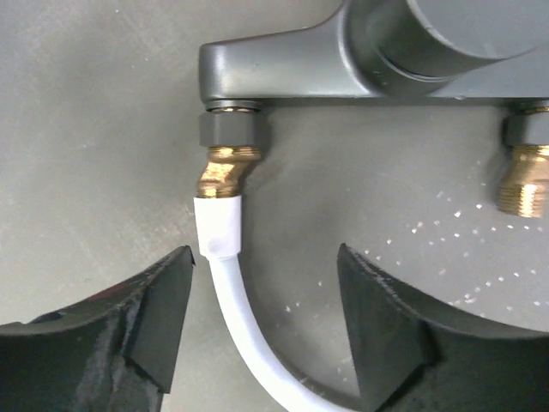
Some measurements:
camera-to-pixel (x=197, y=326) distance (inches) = 7
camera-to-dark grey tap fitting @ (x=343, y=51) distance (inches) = 5
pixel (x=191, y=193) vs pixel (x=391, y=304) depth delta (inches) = 3
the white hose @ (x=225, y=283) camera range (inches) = 7
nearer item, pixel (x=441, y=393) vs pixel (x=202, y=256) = pixel (x=441, y=393)
